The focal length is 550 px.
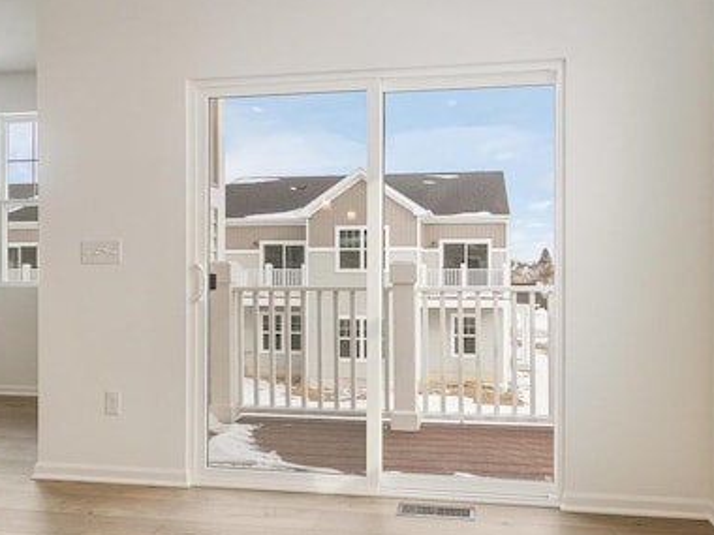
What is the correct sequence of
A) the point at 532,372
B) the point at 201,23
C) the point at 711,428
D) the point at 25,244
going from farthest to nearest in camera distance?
the point at 25,244
the point at 532,372
the point at 201,23
the point at 711,428

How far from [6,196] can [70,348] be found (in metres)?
2.94

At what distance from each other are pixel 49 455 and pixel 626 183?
3.19 meters

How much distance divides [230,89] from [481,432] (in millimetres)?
2495

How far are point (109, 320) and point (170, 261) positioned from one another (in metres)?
0.45

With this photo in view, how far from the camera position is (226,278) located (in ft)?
10.4

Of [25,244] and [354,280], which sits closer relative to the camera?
[354,280]

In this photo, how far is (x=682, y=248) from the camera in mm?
2324

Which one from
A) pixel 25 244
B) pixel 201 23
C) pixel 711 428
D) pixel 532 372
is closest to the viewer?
pixel 711 428

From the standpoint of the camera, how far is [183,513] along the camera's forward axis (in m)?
2.51

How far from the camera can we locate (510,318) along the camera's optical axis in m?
3.52

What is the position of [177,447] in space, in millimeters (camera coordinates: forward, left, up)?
(2849, 897, -914)

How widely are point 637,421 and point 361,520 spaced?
130cm

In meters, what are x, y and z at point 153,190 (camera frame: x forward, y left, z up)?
(2.88, 1.03, 0.39)

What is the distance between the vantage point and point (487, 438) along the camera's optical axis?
10.9 ft

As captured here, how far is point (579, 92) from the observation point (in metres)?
2.43

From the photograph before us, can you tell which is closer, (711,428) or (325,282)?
(711,428)

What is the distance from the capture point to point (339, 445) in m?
3.20

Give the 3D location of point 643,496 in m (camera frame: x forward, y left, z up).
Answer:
(2.35, -1.28, -1.02)

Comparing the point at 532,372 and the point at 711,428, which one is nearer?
the point at 711,428

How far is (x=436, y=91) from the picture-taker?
270 cm

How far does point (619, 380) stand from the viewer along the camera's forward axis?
2.39 m

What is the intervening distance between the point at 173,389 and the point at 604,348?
6.91 ft
